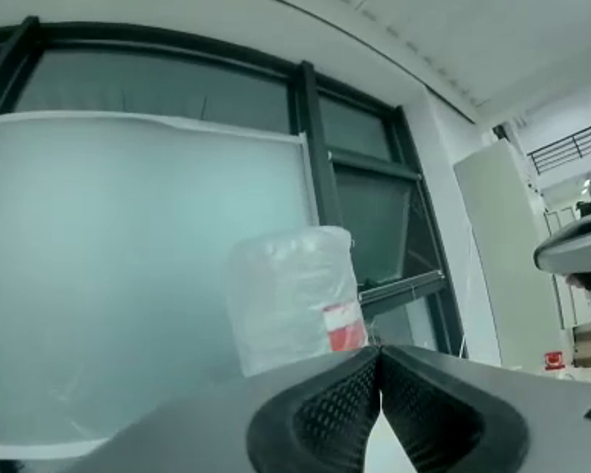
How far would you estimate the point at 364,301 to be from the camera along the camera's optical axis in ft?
3.527

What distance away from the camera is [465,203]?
128.7cm

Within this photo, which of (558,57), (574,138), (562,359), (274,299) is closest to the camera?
(274,299)

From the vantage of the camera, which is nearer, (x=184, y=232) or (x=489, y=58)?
(x=184, y=232)

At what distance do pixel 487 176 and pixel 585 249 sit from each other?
1455 mm

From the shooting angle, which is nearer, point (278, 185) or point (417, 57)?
point (278, 185)

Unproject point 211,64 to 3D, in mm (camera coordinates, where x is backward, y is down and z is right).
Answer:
(-1248, -1001, -564)

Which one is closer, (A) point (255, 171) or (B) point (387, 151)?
(A) point (255, 171)

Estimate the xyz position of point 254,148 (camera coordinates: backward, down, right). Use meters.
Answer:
(-1.154, -0.431, -0.217)

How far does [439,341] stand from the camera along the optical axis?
144.9 centimetres

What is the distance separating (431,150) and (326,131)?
843 mm

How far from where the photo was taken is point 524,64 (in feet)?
4.061

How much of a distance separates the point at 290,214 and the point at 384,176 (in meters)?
0.742

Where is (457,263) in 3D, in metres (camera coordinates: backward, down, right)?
(-1.351, 0.198, 1.125)

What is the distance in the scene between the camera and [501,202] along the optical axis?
3.424ft

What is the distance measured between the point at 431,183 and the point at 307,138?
3.352ft

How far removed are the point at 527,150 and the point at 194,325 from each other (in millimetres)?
7612

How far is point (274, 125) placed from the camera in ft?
4.443

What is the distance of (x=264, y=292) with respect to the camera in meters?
0.414

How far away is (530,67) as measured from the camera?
123.8 cm

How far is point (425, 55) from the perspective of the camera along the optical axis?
1.491 meters

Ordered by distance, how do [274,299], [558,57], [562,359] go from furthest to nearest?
[558,57] > [562,359] > [274,299]

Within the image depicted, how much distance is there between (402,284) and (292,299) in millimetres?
1030
